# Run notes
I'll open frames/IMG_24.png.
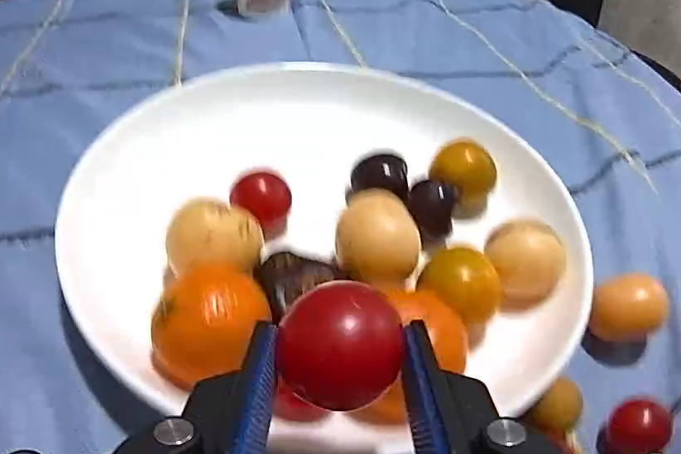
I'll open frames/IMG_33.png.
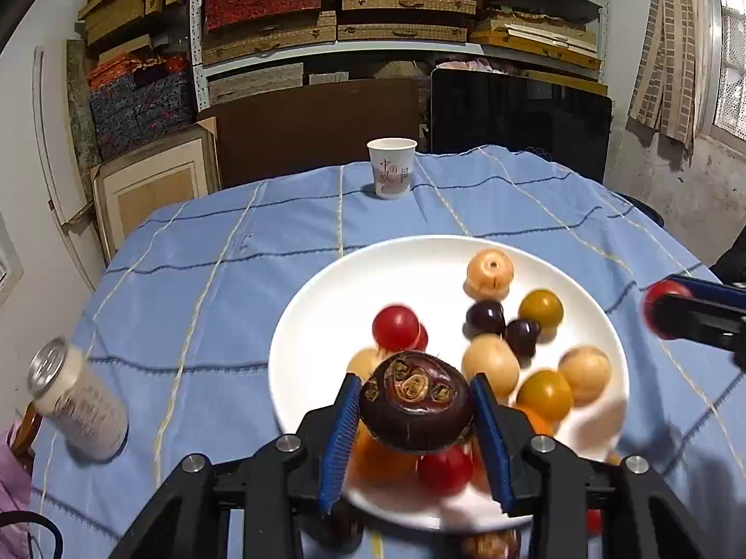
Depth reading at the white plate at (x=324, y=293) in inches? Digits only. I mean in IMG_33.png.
10.3
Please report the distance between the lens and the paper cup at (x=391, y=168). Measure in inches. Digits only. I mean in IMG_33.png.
17.1
